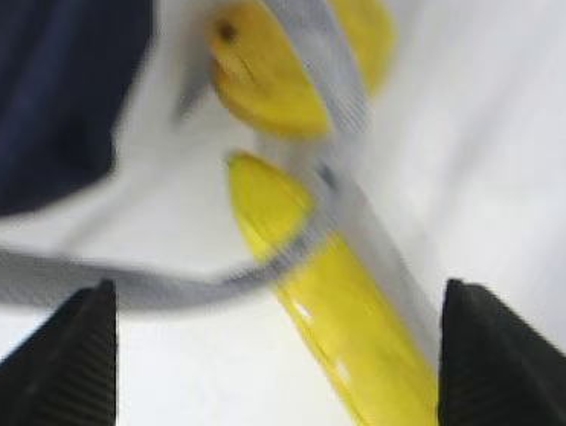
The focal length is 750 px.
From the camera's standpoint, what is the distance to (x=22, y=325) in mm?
393

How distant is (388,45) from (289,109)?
0.05 m

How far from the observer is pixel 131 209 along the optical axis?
37.3cm

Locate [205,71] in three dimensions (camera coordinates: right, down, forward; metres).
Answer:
(-0.038, -0.070, 0.364)

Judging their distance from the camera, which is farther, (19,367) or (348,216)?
(348,216)

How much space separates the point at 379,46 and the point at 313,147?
5.3 centimetres

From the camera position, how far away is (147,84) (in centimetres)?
37.6

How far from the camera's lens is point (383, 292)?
1.079ft

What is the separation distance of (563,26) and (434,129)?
0.07m

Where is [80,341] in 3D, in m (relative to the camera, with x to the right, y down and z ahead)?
(-0.027, 0.017, 0.100)

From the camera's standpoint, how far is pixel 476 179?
0.32m

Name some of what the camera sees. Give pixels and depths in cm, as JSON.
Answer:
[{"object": "banana", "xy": [363, 359], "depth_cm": 29.2}]

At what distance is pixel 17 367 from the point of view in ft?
0.30

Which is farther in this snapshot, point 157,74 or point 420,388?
point 157,74

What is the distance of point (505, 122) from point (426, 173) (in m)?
0.04

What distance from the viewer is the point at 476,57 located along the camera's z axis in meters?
0.32

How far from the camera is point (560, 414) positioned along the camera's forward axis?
82 mm
